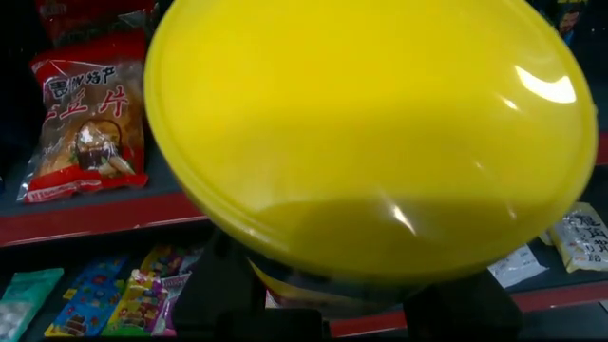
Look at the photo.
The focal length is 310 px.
<question>Is the surface at (15, 216) more distant from the camera than 40 in? Yes or no?</question>
<answer>no</answer>
<question>depth check: the surface at (79, 33) vs the surface at (583, 238), which is farther
Use a full sentence.</question>
<answer>Given the surface at (79, 33) and the surface at (583, 238), the farther one from the lens is the surface at (583, 238).</answer>
<question>Need to know how much deeper the surface at (547, 289) is than the surface at (75, 194). Use a full sentence.</question>
<answer>Behind the surface at (75, 194), at a greater camera distance, sits the surface at (547, 289), by 8.9 in.</answer>
<question>Quick sanity check: the surface at (24, 225) more than 7 in out from the camera? Yes or no?</question>
<answer>yes</answer>
<question>From where this photo was taken, how far away is the surface at (517, 266)? Use a full sentence.</question>
<answer>Relative to the camera, the surface at (517, 266) sits at a depth of 27.0 in.</answer>
